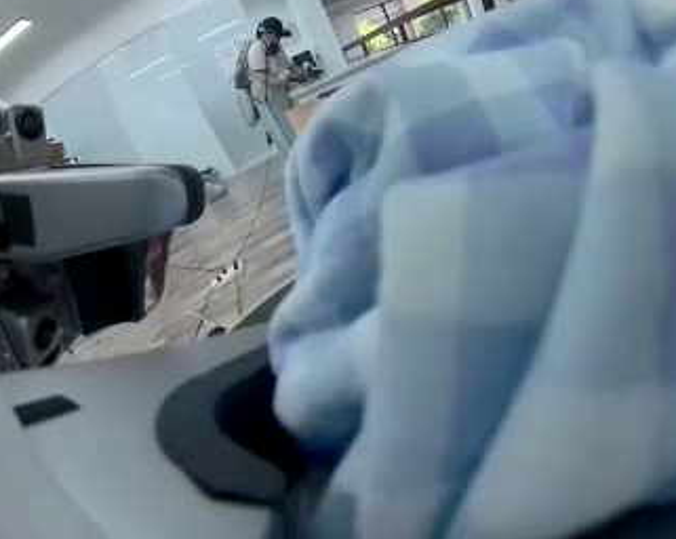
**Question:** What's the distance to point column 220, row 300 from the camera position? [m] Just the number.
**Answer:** 1.98

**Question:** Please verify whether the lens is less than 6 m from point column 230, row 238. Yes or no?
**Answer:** Yes.

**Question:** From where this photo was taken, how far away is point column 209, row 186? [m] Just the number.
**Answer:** 3.93

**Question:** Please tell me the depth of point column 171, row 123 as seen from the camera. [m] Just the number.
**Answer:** 3.94

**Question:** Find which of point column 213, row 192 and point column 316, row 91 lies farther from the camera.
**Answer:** point column 213, row 192

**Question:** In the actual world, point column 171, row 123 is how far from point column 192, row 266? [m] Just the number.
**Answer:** 2.56

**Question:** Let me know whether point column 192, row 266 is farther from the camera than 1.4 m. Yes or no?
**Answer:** Yes.

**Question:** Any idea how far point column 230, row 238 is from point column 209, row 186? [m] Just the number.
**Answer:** 1.67

